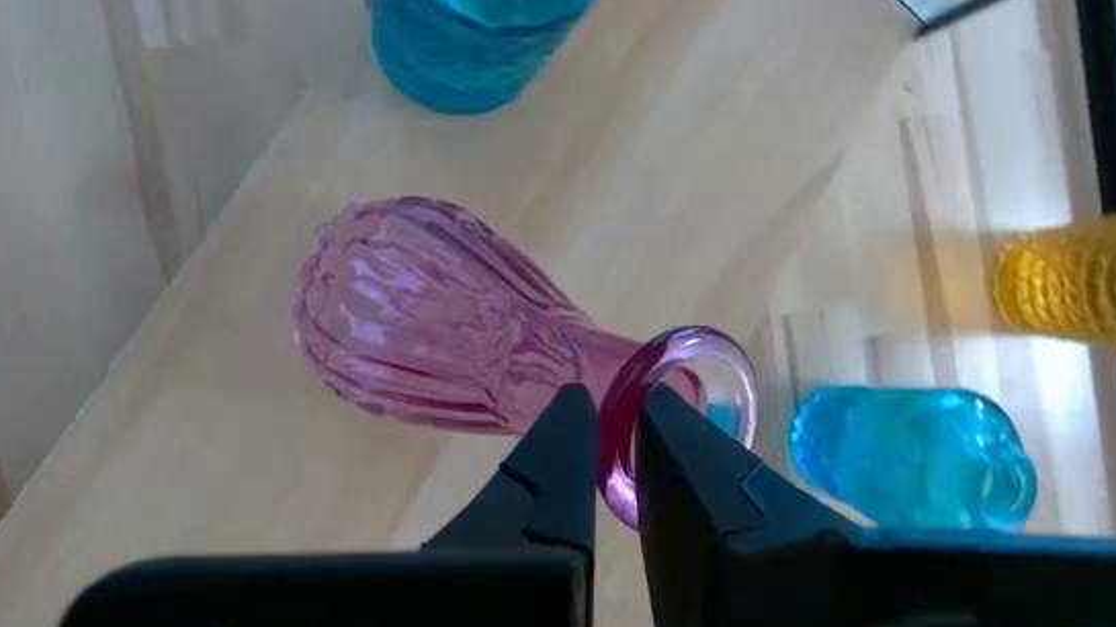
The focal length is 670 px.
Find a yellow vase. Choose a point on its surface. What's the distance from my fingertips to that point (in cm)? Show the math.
Where the fingertips would meet: at (612, 415), depth ≈ 10.9 cm
Yellow vase: at (1092, 277), depth ≈ 32.3 cm
Ahead = object depth - fingertip depth = 32.3 - 10.9 = 21.4 cm
Right of the fingertips ≈ 25.6 cm
Down from the fingertips ≈ -3.0 cm
Total distance = √(ahead² + right² + down²) = √(21.4² + 25.6² + (-3.0)²) = 33.5 cm
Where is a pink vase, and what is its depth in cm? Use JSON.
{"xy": [445, 339], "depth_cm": 14.6}
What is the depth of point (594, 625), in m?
0.31
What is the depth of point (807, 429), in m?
0.33
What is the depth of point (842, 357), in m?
0.35
